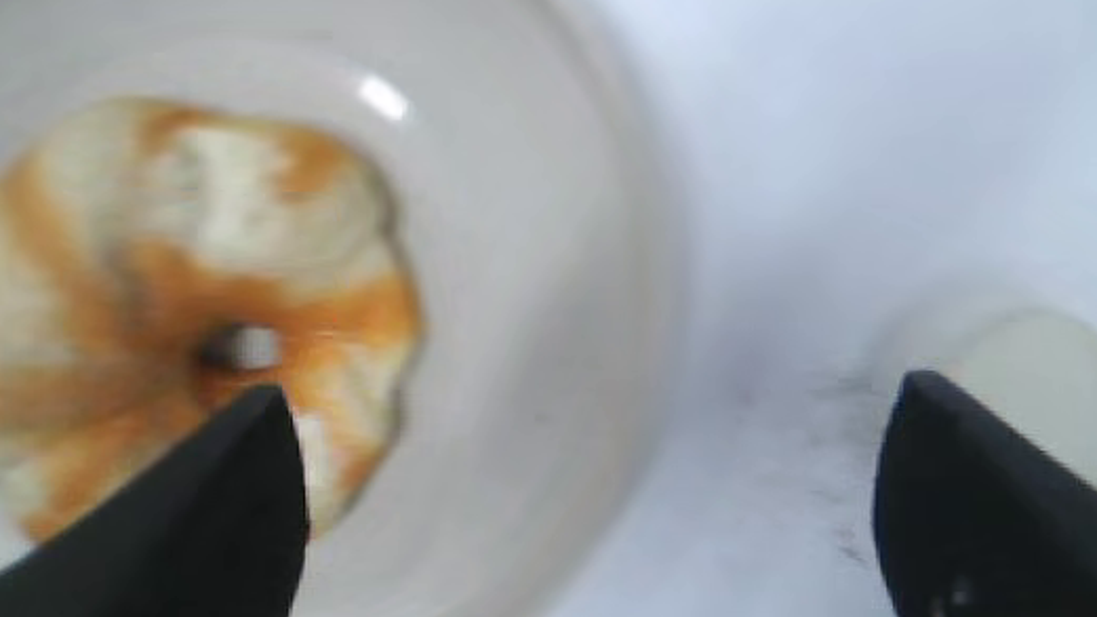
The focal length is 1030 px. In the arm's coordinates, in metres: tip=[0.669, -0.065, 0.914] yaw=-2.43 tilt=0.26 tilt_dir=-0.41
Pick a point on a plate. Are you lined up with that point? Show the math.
Plate: pixel (584, 226)
Where the gripper would land: (646, 271)
Error right in the image ≈ -0.014 m
Error up in the image ≈ 0.010 m
Image right, in the arm's axes = (cos(yaw), sin(yaw)) = (cos(-2.43), sin(-2.43)) = (-0.757, -0.653)
Image up, in the arm's axes = (-sin(yaw), cos(yaw)) = (0.653, -0.757)
Move = error right × image right + error up × image up = -0.014 × (-0.757, -0.653) + 0.010 × (0.653, -0.757) = (0.017, 0.002) m
Target = tip + move = (0.669, -0.065) + (0.017, 0.002) = (0.686, -0.063) m
Distance to move = √(0.017² + 0.002²) = 0.017 m
Lined up (within 0.02 m)? 0.017 < 0.02, so yes
